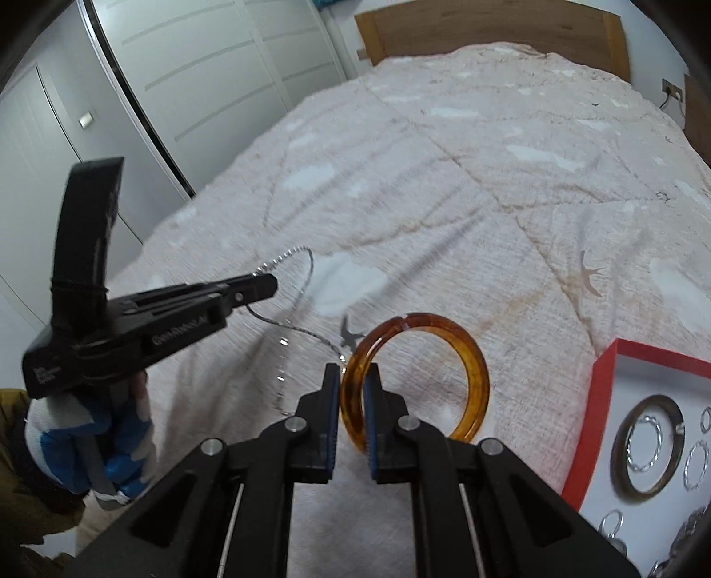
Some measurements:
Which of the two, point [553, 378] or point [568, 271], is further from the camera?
Point [568, 271]
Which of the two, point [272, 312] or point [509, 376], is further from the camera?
Point [272, 312]
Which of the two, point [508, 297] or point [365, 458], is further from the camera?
Point [508, 297]
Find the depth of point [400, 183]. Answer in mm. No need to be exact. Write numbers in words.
Three hundred fifteen millimetres
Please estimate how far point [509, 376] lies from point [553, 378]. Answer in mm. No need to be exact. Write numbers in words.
Thirty-two millimetres
